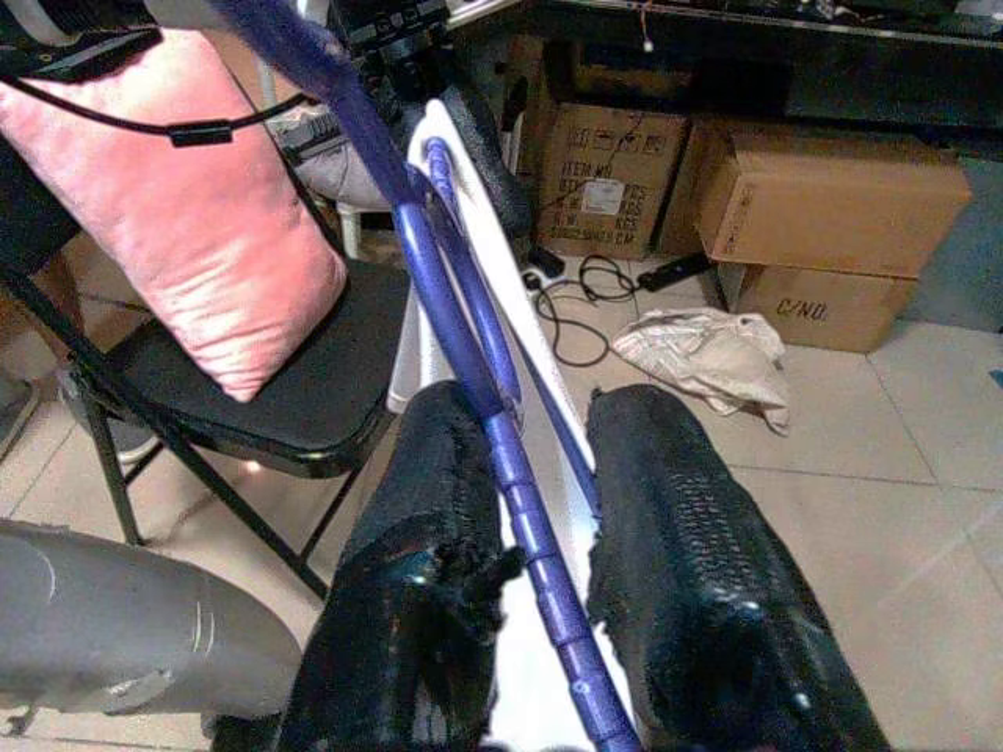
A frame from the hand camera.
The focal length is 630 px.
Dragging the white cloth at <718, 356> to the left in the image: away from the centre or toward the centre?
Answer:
toward the centre
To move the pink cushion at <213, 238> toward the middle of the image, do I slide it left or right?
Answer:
right
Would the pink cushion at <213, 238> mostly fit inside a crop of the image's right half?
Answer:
no
